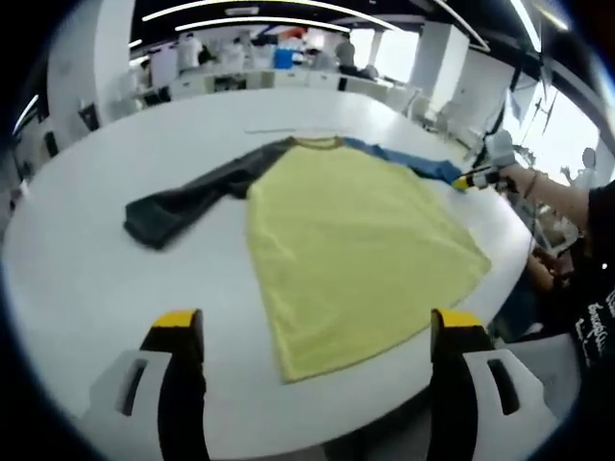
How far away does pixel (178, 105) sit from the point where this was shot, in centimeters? 63.8 cm or so.
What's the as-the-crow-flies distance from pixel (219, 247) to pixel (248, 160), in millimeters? ~188 mm
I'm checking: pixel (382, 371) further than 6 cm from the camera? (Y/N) Y
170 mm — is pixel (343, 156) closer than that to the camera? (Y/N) N
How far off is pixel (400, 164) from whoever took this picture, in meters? About 0.419 m from the camera.
